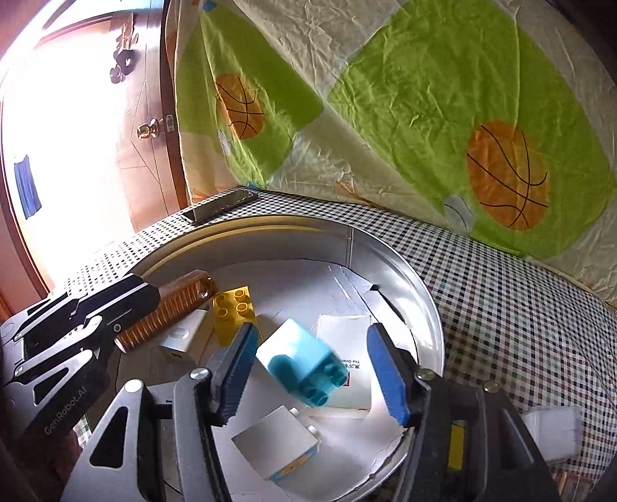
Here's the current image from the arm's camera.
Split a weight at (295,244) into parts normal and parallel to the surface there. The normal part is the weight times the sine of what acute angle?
6 degrees
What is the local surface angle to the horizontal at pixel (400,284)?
83 degrees
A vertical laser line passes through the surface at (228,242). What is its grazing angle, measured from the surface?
7 degrees
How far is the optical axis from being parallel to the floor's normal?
56 degrees
